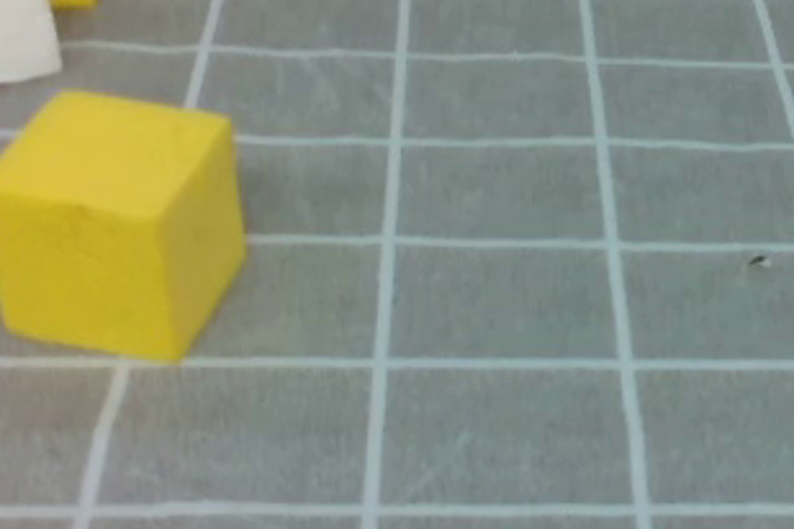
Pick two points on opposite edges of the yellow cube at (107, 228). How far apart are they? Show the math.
Real size ≈ 4.9 cm
Endpoints: (88, 348), (129, 100)
Size in the image = sqrt((129 - 88)^2 + (348 - 100)^2) = 251 px
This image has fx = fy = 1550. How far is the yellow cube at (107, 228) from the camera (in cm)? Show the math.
Depth = focal length * real size / size in the image = 1550 * 4.9 / 251 = 30.3 cm
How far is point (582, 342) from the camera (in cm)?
31.5
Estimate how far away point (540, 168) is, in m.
0.362
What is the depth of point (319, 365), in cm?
30.5
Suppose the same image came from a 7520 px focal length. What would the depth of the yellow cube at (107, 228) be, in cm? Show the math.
Depth = focal length * real size / size in the image = 7520 * 4.9 / 251 = 146.8 cm
